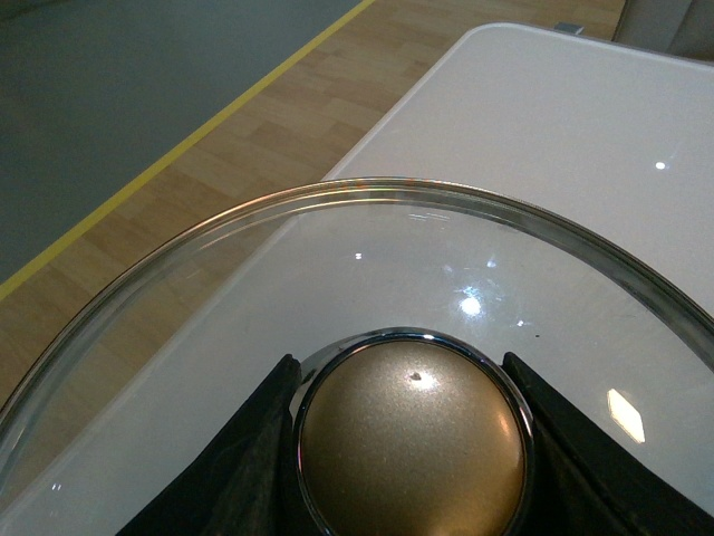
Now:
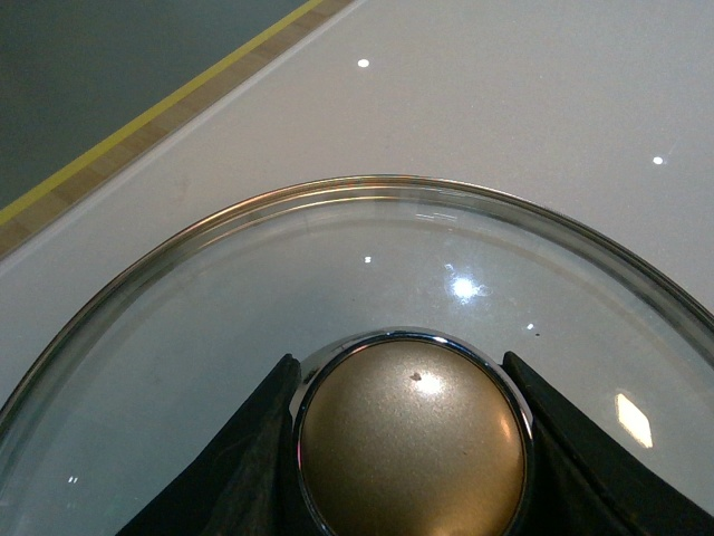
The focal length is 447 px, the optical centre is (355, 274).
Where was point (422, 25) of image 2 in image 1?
[419, 167]
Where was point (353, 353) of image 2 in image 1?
on the gripper
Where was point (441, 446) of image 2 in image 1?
moved
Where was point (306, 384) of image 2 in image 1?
on the gripper
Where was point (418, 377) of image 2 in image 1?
moved
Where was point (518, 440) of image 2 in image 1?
on the gripper
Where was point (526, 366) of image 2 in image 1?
on the gripper
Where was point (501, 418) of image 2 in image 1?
on the gripper
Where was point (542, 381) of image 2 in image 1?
on the gripper
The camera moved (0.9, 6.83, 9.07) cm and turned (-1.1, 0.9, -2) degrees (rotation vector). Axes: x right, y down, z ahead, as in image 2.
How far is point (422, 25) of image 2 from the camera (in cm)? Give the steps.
Same point in image 1: (419, 167)
Lens distortion: small
Corrected for the turn = (419, 167) rotated by (1.1, -0.9, 2) degrees = (416, 160)
Disparity in y = 160 - 25 = 135 px
Pixels from centre = 160 - 274 = -114 px
Depth = (focal length * move down - pixels from centre * move ahead) / disparity = (447 * 6.83 - (-114) * 9.07) / 135 = (3053.01 - (-1033.98)) / 135 = 4086.99 / 135 = 30.3 cm
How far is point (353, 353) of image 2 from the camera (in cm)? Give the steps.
Same point in image 1: it moves with the camera, so can't triangulate
Estimated depth ~ 8.5 cm
